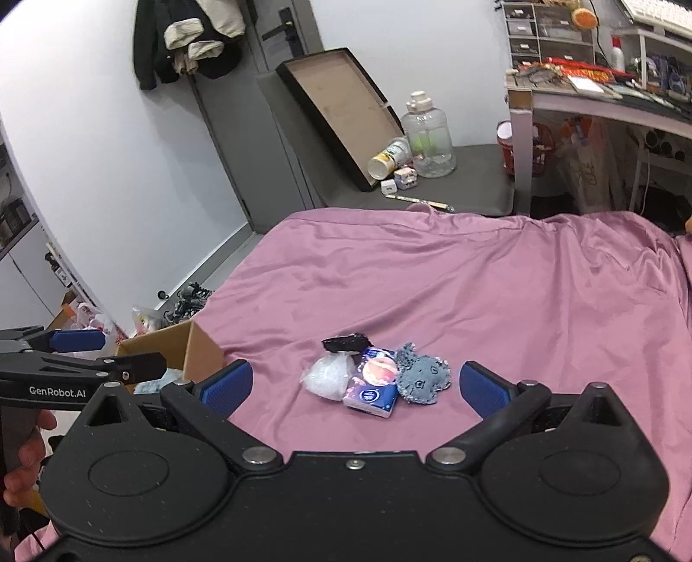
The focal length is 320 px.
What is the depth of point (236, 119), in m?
1.316
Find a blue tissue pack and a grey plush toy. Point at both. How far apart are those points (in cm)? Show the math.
Blue tissue pack: pixel (371, 391), depth: about 33.3 cm
Grey plush toy: pixel (424, 375), depth: about 33.4 cm
Difference across the image: about 5.9 cm
Depth difference = 33.4 - 33.3 = 0.1 cm
Straight-line distance = sqrt(difference across the image^2 + depth difference^2) = sqrt(5.9^2 + 0.1^2) = 5.9 cm
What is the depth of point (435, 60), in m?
0.799
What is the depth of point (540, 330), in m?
0.335
